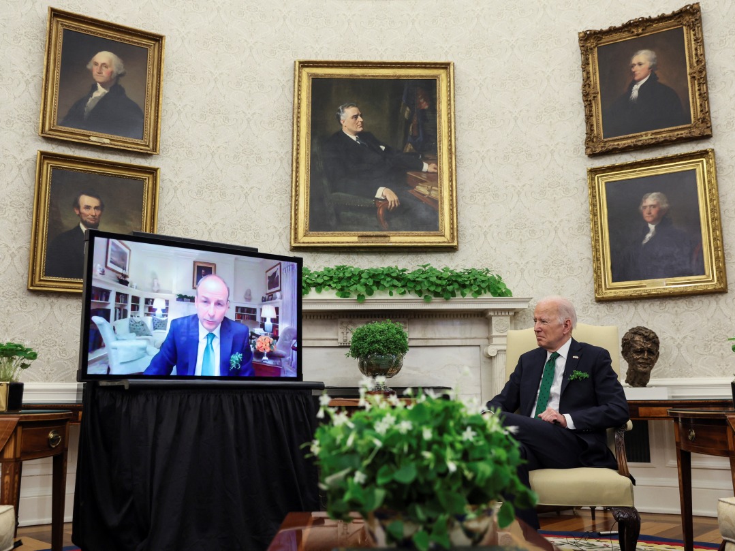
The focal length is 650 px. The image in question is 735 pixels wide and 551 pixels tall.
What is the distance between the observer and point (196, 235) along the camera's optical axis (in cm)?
531

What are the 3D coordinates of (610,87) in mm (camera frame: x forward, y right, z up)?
(5294, 2004, 1549)

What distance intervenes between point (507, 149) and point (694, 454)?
2.79 meters

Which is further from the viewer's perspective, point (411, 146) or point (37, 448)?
point (411, 146)

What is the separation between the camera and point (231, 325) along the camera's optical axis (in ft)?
12.2

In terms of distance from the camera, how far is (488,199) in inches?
215

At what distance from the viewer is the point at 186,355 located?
3.53 meters

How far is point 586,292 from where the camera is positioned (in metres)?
5.17

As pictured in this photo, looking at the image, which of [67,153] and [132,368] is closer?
[132,368]

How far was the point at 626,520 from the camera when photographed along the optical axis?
2.97 m

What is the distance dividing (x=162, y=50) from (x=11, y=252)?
6.56 ft

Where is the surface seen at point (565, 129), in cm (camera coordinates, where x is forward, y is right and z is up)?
(542, 167, 123)

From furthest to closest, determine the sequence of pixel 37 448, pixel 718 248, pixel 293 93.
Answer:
pixel 293 93, pixel 718 248, pixel 37 448

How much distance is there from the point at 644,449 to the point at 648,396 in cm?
75

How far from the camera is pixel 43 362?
15.6ft

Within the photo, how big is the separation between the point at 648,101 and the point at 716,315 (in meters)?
1.78

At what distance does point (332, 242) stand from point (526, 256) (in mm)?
1616

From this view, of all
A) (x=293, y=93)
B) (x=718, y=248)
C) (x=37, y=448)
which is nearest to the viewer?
(x=37, y=448)

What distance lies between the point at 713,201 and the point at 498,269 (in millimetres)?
1676

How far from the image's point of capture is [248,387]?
11.4 ft

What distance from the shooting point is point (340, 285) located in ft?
16.4

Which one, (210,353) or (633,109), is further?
(633,109)

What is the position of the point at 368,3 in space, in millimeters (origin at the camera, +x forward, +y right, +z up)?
(5770, 7, 2428)
